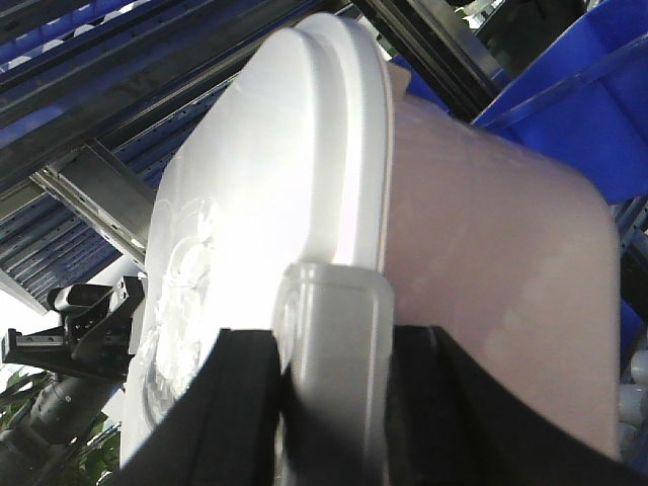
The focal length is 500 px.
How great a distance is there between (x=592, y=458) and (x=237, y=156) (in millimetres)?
137

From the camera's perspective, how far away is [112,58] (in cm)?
54.3

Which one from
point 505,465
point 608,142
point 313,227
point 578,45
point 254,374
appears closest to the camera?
point 505,465

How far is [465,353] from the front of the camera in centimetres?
9.3

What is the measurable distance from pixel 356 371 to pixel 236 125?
0.11 m

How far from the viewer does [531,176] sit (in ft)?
0.54

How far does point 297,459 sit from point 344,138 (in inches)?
2.79

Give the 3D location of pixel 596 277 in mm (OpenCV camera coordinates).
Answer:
(86, 16, 159)

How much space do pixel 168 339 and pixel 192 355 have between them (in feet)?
0.13

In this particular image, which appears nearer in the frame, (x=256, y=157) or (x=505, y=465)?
(x=505, y=465)

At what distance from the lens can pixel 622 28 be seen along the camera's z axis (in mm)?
790

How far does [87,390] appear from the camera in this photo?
426 mm

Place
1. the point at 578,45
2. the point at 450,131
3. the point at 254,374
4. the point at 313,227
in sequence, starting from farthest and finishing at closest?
the point at 578,45
the point at 450,131
the point at 313,227
the point at 254,374

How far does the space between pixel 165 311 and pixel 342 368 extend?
14.9 cm

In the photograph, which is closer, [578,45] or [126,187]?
[126,187]

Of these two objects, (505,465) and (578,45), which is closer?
(505,465)

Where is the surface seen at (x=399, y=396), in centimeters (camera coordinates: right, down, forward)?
(1.3, 2.9, 8.5)

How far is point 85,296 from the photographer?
444 millimetres

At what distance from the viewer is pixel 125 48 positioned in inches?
21.83

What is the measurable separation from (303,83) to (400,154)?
0.03 meters

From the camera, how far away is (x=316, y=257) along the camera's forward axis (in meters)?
0.12

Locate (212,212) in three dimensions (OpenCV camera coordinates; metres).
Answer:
(-0.042, -0.006, 0.187)

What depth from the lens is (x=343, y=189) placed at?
11.9cm
